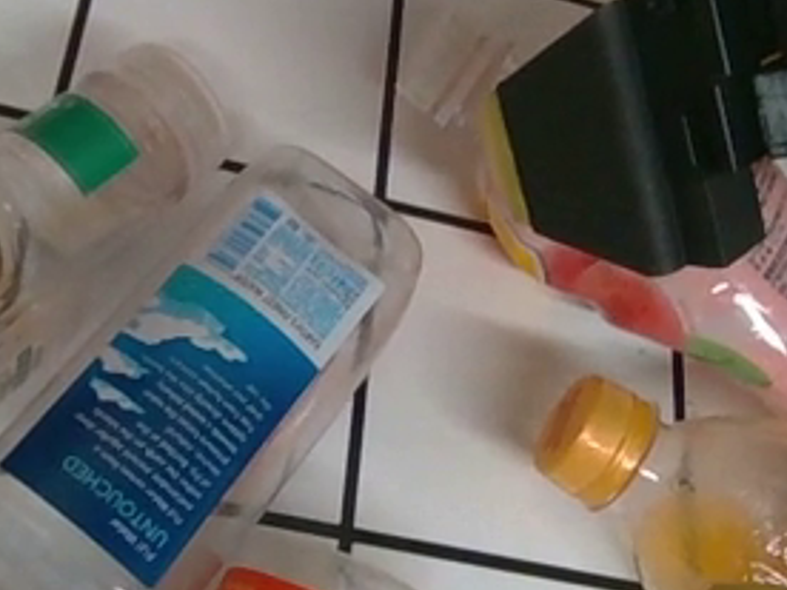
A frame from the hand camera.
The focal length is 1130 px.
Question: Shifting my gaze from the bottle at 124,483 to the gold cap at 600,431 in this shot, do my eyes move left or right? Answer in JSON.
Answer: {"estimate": "right"}

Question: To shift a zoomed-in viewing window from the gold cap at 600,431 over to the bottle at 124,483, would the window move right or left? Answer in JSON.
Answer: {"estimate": "left"}

